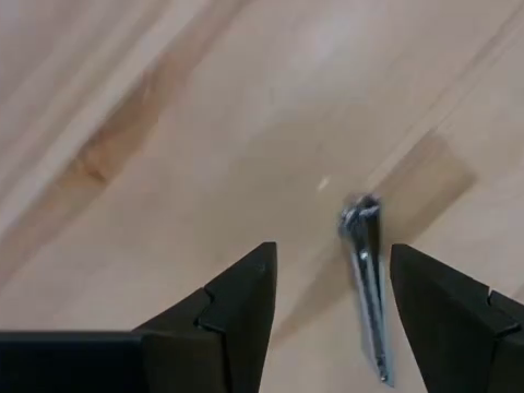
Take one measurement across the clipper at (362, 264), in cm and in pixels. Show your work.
Physical size ≈ 7.5 cm
Opposite edges: (358, 197), (370, 362)
Size in the image = √((370 - 358)² + (362 - 197)²) = 165 px
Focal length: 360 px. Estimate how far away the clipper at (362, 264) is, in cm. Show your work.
Depth = focal length · physical size / size in the image = 360 · 7.5 / 165 = 16.4 cm
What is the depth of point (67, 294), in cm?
13.6
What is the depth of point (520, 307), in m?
0.07
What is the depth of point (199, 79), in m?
0.13
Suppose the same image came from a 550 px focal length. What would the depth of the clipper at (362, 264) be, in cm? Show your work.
Depth = focal length · physical size / size in the image = 550 · 7.5 / 165 = 25.0 cm
